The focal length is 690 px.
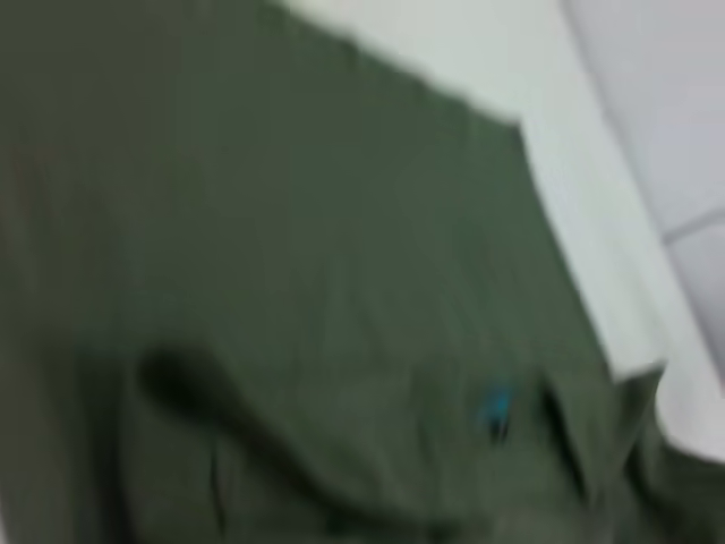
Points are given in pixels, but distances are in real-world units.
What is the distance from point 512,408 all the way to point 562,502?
65 mm

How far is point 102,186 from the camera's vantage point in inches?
10.27

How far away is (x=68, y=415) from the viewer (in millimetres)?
214

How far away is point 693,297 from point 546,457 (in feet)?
1.840

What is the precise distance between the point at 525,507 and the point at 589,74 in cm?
74.2

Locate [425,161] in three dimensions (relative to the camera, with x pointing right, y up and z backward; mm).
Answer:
(49, 80, -480)

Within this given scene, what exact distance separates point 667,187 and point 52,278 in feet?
2.790

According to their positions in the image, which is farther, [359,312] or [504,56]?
[504,56]

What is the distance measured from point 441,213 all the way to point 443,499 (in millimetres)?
201

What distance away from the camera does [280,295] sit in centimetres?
31.0

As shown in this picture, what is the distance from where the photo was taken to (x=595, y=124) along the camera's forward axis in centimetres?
89.1

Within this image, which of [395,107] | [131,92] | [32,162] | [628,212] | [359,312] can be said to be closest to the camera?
[32,162]

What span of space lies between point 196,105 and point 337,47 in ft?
0.510

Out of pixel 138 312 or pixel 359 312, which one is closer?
pixel 138 312

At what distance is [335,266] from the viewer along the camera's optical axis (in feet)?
1.152

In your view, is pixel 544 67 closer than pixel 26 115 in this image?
No

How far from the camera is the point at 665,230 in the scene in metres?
0.906

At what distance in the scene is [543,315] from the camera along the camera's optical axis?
52.7cm

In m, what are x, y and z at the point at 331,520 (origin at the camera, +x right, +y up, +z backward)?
(-0.010, -0.099, -0.281)

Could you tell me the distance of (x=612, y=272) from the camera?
703 millimetres

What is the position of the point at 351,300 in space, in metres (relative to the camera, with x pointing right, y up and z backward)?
(-0.002, -0.013, -0.349)

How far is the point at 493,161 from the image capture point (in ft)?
1.884

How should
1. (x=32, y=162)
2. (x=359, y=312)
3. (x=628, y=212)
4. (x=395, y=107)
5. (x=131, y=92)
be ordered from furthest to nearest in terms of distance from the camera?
(x=628, y=212) > (x=395, y=107) > (x=359, y=312) > (x=131, y=92) > (x=32, y=162)
